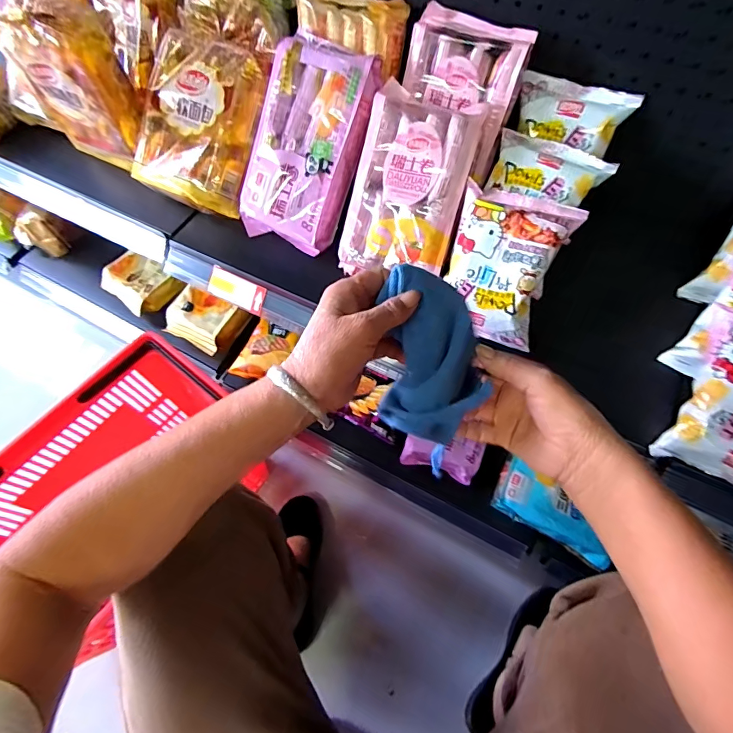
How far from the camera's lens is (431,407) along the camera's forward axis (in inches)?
13.78

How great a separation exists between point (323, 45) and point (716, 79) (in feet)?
1.468

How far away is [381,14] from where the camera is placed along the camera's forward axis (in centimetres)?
51.3

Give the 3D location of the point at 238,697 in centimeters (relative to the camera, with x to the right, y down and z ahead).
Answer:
(-11.5, 29.7, 38.0)

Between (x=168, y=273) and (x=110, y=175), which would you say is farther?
(x=168, y=273)

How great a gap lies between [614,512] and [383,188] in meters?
0.417

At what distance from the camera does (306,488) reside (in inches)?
34.12

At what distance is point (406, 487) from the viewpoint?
844 mm

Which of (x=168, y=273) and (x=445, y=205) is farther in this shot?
(x=168, y=273)

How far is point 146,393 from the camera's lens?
2.569ft

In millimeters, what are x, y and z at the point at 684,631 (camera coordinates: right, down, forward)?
(202, 169, 269)

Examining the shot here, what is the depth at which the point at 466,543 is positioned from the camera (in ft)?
2.544

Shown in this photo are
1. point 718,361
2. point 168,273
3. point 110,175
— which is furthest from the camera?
point 168,273

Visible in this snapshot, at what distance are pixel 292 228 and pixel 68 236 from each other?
794mm

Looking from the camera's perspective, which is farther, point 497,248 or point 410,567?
point 410,567

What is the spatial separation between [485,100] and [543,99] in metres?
0.078

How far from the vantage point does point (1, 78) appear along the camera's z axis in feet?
2.419

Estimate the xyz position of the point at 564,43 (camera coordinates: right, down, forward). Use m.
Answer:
(0.224, -0.365, 0.478)

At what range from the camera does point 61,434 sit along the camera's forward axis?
714 millimetres

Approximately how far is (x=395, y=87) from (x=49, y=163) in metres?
0.609

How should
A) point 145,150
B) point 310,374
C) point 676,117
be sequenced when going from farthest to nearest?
point 145,150
point 676,117
point 310,374

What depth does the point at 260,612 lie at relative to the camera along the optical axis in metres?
0.411

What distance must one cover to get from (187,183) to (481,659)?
0.864m
